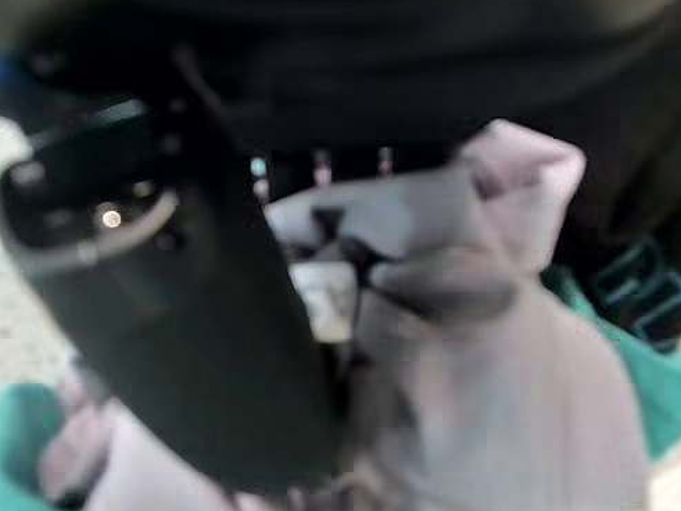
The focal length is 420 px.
the point at (x=103, y=429) camera distance = 119 mm.
the point at (x=361, y=139) distance from the point at (x=312, y=114) = 12 mm.
line length the point at (x=346, y=324) to the point at (x=386, y=78) = 51 mm.
